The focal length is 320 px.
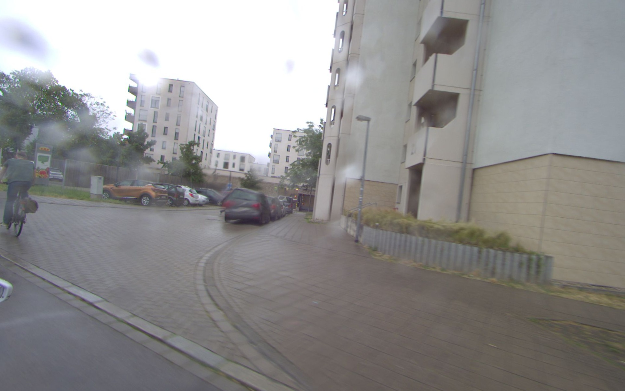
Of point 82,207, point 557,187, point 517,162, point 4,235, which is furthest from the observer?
point 82,207

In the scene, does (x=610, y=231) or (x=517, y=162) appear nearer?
(x=610, y=231)

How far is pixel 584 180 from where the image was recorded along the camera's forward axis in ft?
26.5

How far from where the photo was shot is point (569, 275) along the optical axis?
8.10 m

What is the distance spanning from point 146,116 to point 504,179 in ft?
234

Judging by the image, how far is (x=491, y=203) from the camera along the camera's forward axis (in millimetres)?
10573

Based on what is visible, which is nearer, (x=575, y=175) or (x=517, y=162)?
(x=575, y=175)

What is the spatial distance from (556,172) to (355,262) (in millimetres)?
5480

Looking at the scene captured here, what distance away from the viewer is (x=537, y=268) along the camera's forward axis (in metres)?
7.78

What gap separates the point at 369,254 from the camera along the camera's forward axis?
972cm

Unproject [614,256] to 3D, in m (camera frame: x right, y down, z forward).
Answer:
(7.58, 1.26, 8.09)

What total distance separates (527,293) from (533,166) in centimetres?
368

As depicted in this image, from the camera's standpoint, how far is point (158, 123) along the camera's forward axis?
217 feet

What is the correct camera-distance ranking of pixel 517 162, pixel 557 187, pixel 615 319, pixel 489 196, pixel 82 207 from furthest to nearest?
pixel 82 207
pixel 489 196
pixel 517 162
pixel 557 187
pixel 615 319

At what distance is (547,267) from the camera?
777 cm

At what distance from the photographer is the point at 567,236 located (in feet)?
26.6

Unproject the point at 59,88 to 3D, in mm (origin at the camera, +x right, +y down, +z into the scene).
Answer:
(-52928, -23032, 66691)

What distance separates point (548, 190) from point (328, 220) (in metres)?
15.6

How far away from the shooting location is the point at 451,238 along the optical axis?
8.82 metres

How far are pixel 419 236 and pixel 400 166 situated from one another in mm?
13250

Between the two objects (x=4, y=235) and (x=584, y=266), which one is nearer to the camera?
(x=4, y=235)

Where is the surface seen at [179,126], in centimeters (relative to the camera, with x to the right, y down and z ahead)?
(-2765, -1533, 6626)

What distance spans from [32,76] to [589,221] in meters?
89.1
